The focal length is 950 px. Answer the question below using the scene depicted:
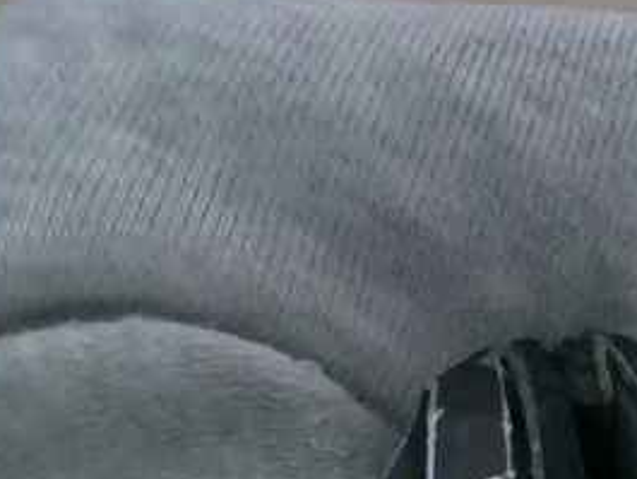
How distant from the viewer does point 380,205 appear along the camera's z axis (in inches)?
3.85

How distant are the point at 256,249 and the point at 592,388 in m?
0.036

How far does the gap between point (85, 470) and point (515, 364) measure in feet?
0.135

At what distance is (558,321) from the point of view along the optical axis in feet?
0.310

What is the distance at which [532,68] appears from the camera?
0.310 feet

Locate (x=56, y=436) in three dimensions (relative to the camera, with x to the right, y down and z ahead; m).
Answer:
(-0.023, 0.018, 0.088)

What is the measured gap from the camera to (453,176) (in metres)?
0.096

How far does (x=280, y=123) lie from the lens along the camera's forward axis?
9.9cm

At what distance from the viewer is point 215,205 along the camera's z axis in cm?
9.7

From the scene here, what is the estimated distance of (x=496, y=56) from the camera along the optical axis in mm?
96

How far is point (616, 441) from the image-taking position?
7.4 centimetres

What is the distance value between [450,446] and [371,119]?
0.038 m

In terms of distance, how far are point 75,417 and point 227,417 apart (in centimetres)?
1.3

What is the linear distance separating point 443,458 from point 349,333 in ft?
0.087

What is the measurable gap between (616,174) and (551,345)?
0.019 metres

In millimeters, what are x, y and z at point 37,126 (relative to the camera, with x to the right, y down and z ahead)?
(-28, -11, 100)

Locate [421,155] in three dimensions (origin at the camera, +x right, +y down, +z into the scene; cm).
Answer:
(1.1, -0.9, 9.7)

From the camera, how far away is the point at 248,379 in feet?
0.294
